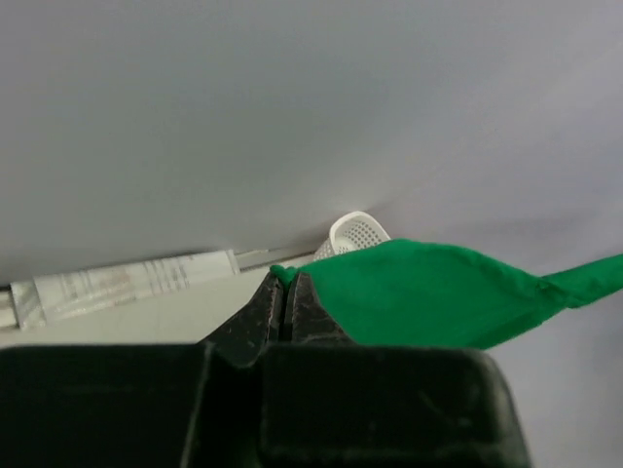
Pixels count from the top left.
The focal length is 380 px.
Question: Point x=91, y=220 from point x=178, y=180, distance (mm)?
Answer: 95 mm.

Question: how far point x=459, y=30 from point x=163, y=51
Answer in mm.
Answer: 318 mm.

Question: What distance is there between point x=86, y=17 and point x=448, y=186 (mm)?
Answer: 778 mm.

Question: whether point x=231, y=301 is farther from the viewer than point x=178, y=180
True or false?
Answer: True.

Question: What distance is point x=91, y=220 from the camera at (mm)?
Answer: 379 mm.

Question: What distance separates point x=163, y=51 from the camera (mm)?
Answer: 241 mm.

